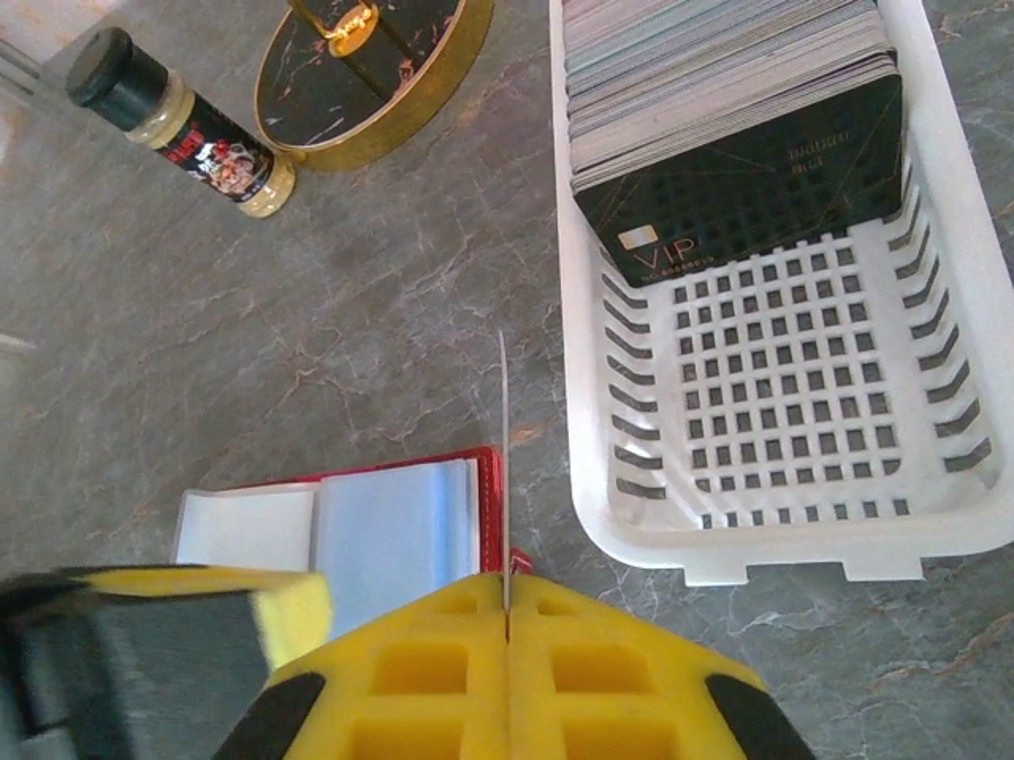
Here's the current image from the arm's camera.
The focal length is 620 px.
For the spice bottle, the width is three centimetres.
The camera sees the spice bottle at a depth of twenty-eight centimetres.
